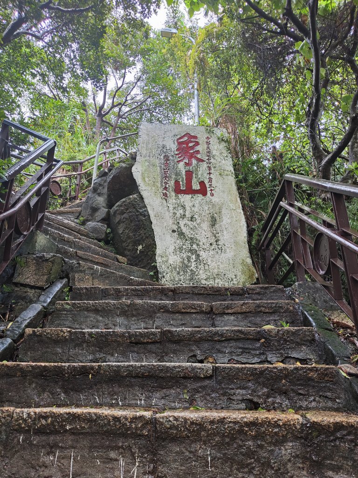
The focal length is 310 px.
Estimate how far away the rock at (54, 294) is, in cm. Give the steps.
Endpoints: (38, 304), (67, 279)
Physical size ≈ 32.5 cm
Size in the image = sqrt((67 - 38)^2 + (304 - 279)^2) = 38 px
Distance from the camera = focal length * physical size / size in the image = 310 * 32.5 / 38 = 265.1 cm
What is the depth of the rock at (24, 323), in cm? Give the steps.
Endpoints: (7, 338), (42, 306)
Physical size ≈ 34.6 cm
Size in the image = sqrt((42 - 7)^2 + (338 - 306)^2) = 47 px
Distance from the camera = focal length * physical size / size in the image = 310 * 34.6 / 47 = 228.2 cm
